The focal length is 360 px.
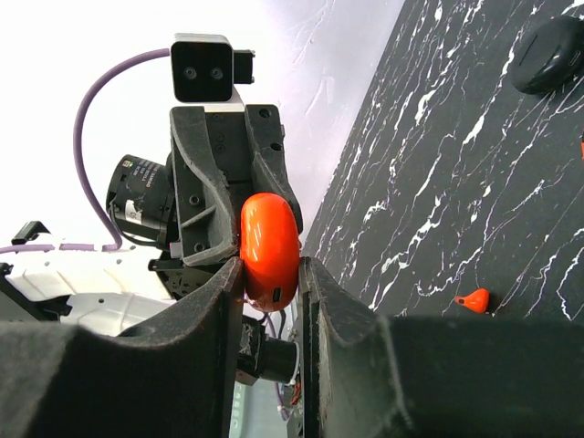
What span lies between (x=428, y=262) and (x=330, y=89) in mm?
461

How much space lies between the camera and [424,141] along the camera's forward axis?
1.292ft

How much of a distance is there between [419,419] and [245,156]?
22.3 cm

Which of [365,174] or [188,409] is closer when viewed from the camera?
[188,409]

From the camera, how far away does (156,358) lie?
1.77 inches

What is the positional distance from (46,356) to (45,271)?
0.42 m

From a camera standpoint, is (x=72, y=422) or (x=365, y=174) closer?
(x=72, y=422)

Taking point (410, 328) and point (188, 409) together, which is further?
point (188, 409)

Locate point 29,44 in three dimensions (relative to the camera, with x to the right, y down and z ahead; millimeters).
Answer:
(-446, -302, 602)

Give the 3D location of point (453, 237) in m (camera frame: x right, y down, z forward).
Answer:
(0.134, 0.013, 0.298)

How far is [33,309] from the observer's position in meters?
0.40

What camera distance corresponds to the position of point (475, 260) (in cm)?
26.4

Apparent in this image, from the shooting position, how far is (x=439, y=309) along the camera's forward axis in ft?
0.94

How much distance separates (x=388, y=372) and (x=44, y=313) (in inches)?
19.41

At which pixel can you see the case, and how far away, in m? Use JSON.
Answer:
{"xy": [270, 248], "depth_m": 0.130}

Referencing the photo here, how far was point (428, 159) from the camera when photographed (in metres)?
0.38

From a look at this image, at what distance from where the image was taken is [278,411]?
23.51 inches

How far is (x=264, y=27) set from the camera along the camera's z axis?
632mm
